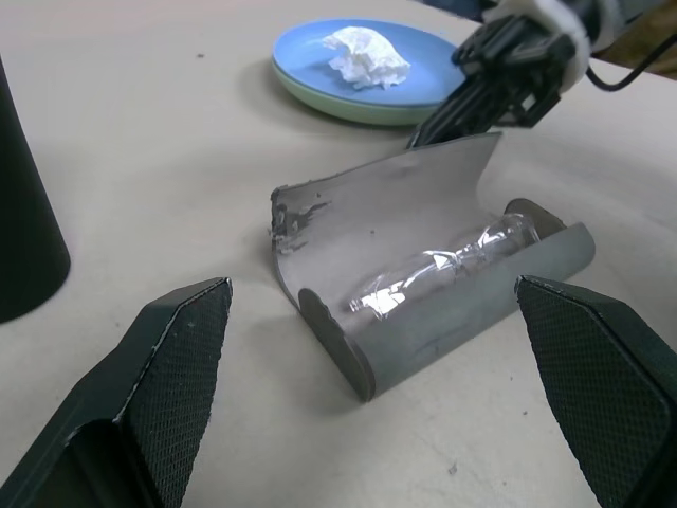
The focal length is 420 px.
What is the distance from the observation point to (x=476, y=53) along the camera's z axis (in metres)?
0.245

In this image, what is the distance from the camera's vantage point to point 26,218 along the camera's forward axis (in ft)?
0.532

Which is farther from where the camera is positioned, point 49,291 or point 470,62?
point 470,62

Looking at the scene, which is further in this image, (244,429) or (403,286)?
(403,286)

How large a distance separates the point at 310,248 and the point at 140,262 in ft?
0.278

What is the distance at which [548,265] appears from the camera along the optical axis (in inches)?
8.23

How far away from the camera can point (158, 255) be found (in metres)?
0.210

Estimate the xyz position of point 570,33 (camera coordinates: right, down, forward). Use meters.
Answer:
(0.129, -0.123, 0.225)

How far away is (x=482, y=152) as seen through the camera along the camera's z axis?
0.816 feet

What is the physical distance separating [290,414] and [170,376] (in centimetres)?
9.8

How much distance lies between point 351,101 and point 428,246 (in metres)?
0.144

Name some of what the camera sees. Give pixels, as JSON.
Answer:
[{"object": "blue plate", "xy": [316, 83]}]

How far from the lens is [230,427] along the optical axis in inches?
5.94

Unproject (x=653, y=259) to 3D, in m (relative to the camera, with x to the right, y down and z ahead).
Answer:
(0.191, 0.002, 0.248)

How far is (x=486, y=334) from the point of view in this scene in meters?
0.194

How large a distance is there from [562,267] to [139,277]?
0.213 m

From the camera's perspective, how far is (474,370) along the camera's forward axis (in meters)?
0.180

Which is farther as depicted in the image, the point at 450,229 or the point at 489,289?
the point at 450,229
